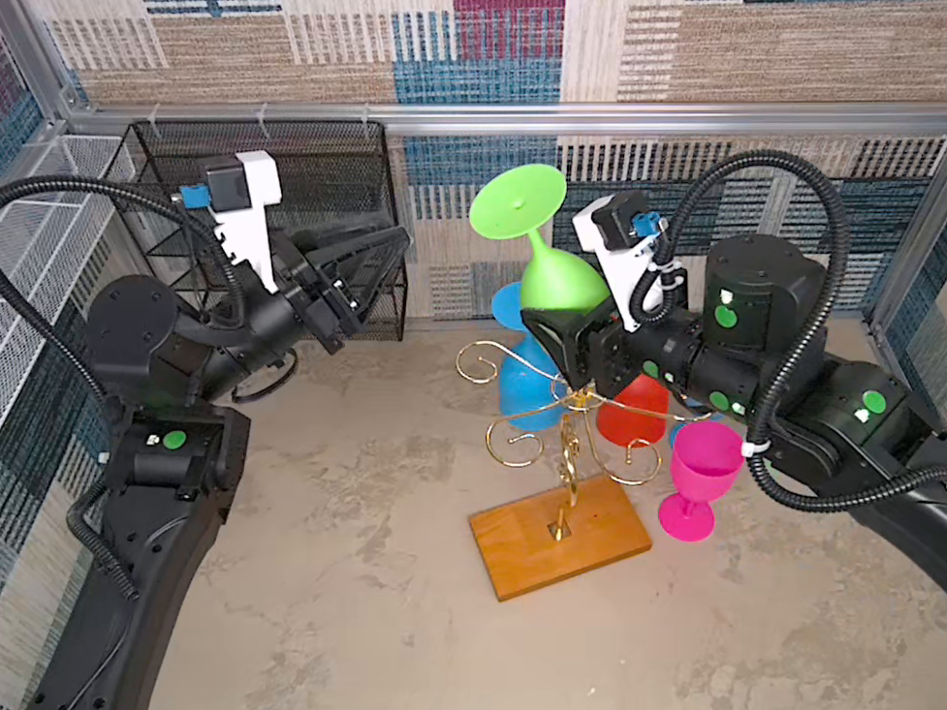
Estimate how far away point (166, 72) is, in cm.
91.8
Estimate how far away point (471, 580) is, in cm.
94.3
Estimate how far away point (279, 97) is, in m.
0.951
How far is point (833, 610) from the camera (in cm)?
91.6
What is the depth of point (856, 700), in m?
0.847
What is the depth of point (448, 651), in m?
0.891
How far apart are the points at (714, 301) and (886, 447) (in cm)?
13.1
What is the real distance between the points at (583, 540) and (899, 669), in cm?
39.5
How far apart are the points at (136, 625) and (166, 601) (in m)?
0.029
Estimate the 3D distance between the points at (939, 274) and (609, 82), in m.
0.589
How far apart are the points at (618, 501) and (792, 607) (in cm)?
25.0
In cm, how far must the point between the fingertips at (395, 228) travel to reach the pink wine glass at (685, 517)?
60.5
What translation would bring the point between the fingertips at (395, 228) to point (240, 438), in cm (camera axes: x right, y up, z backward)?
-10.8, -16.2, 3.5
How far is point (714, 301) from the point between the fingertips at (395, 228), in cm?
25.5
